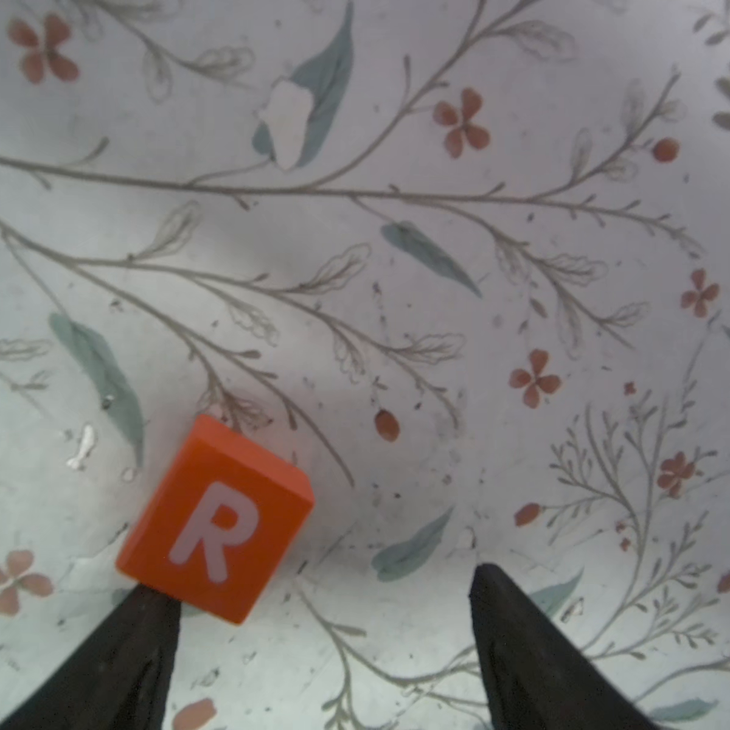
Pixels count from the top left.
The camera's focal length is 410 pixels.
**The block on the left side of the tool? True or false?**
True

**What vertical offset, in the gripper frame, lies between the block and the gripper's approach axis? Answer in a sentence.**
On the wrist cam picture, the block is away from where the fingers aim, vertically, by 3 centimetres up.

